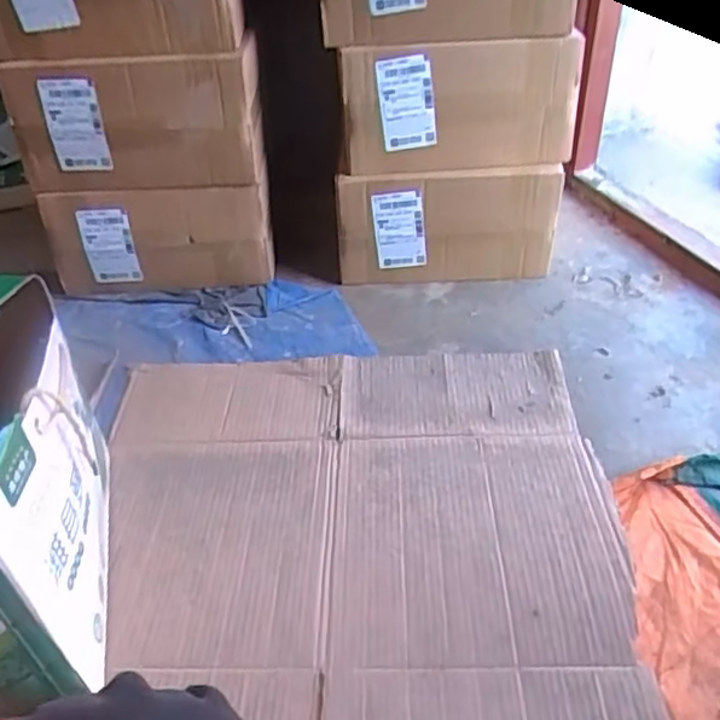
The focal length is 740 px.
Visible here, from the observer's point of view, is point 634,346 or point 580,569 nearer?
point 580,569

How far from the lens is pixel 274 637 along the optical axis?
72.1 centimetres

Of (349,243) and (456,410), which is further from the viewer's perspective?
(349,243)

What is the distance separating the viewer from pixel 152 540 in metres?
0.813

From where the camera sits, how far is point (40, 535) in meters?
0.601

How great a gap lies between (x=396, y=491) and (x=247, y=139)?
1.776ft

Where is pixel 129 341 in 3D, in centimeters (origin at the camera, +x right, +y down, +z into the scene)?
(-34.9, -2.8, 112.0)

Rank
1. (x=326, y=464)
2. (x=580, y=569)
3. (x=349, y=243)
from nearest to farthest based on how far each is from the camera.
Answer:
(x=580, y=569), (x=326, y=464), (x=349, y=243)

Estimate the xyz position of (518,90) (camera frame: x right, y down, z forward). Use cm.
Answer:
(22.9, -38.9, 106.5)

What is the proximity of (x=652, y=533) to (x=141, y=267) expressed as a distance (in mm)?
848

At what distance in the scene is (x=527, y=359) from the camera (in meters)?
1.040

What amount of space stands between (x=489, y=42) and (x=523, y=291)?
38.0 cm

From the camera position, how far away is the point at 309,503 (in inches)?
33.69

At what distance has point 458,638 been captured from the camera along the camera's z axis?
709 millimetres

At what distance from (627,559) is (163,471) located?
538mm

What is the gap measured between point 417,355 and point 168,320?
15.46 inches

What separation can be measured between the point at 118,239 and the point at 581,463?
2.430 feet

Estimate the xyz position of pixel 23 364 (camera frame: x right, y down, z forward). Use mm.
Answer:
(-366, 5, 804)

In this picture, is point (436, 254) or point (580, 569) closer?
point (580, 569)

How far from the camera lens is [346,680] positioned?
0.681 meters

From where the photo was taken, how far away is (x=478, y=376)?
1016mm

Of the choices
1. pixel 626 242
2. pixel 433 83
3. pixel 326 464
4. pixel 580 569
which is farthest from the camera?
pixel 626 242

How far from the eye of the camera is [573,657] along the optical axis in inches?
27.05
